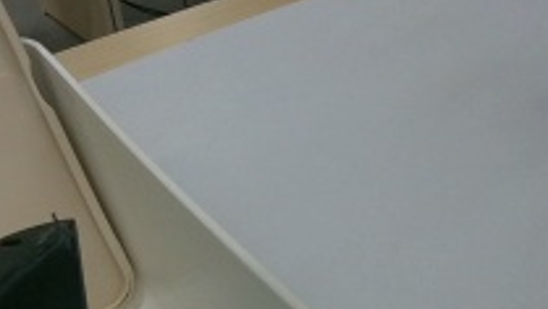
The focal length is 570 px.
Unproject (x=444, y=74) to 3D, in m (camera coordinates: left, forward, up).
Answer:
(-0.126, 0.421, 0.059)

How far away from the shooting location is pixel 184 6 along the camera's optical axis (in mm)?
2105

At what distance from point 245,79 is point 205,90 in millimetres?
30

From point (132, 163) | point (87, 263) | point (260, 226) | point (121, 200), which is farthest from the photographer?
point (260, 226)

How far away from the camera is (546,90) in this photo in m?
0.40

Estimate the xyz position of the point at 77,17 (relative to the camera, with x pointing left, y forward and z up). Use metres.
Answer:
(0.636, 1.921, 0.443)

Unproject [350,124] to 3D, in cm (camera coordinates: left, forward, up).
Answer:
(-5.0, 37.2, 1.9)

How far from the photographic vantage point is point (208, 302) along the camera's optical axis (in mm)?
188

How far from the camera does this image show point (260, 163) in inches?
13.51

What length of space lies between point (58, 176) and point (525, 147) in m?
0.27

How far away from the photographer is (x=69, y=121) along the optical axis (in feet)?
0.80

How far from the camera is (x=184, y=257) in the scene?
18.9cm

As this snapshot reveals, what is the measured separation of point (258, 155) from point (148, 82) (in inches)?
4.71

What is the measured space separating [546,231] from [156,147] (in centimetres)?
23.0

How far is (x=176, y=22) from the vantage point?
54.6 centimetres

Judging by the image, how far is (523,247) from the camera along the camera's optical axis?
280mm

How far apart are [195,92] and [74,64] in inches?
5.64

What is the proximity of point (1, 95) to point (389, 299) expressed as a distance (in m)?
0.19

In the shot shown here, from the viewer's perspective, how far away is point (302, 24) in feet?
1.61

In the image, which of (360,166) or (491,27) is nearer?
(360,166)

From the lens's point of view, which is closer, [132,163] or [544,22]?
[132,163]

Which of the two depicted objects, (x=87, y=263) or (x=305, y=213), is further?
(x=305, y=213)

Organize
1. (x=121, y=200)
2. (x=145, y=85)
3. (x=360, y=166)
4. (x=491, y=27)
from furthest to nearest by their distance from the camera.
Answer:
(x=491, y=27) → (x=145, y=85) → (x=360, y=166) → (x=121, y=200)
